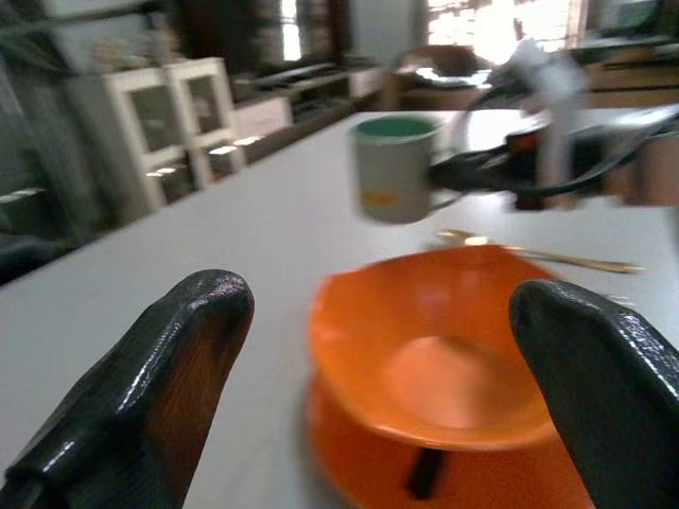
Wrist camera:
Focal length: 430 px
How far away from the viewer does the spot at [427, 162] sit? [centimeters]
Approx. 34.5 centimeters.
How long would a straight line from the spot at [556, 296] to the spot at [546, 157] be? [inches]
Approx. 8.9 inches.
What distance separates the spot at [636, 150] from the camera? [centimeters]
Approx. 25.5 centimeters.
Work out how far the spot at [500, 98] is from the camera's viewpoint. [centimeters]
Approx. 30.0 centimeters.
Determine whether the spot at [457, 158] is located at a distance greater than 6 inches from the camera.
Yes.
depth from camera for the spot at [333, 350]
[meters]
Approx. 0.269 meters.
